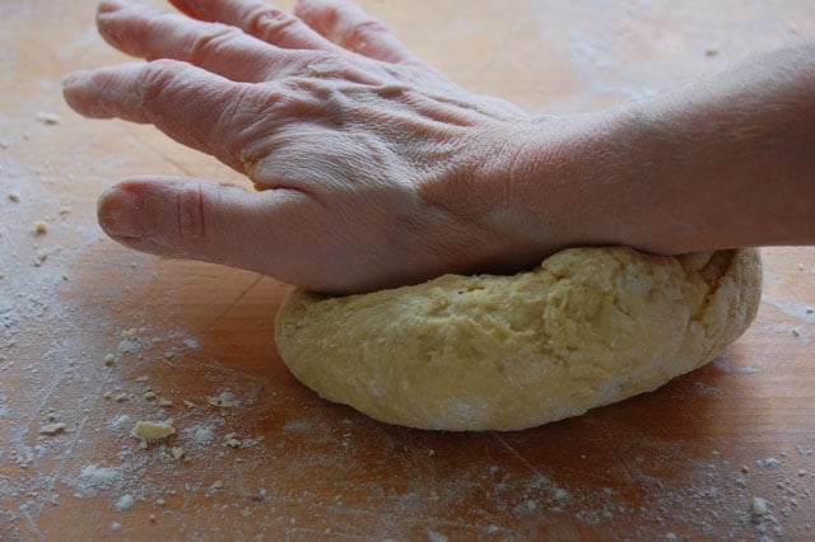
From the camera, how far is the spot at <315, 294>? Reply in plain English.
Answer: Somewhere near 17.2 inches.
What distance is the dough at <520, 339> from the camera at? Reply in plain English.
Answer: Roughly 15.4 inches.
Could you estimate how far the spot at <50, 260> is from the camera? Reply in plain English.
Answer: About 19.0 inches.
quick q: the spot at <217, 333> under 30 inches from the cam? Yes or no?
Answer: Yes.
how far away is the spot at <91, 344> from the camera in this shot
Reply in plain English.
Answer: The depth is 17.7 inches.
